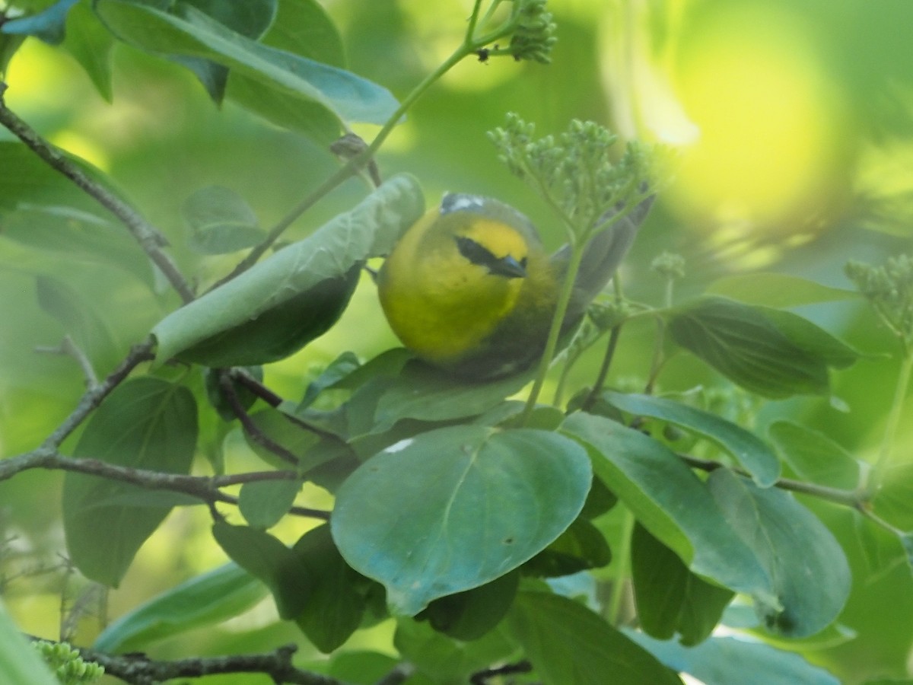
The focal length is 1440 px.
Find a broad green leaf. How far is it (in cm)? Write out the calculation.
Location: (289, 287)
Edges: (158, 360), (421, 199)
Size in pixels = sqrt((421 - 158)^2 + (360 - 199)^2) = 308 px
Real size ≈ 7.8 cm
Distance from the camera = focal length * real size / size in pixels = 1440 * 7.8 / 308 = 36.5 cm
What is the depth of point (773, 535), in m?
0.406
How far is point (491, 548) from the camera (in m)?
0.336
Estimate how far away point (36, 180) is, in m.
0.446
